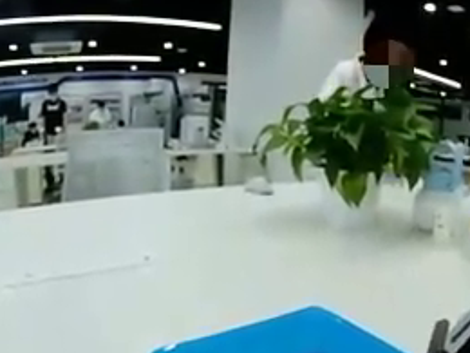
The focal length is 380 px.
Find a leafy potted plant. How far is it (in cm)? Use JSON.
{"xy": [366, 133], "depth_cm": 72.0}
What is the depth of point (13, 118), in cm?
414.9
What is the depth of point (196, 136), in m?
3.566
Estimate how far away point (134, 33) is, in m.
4.409
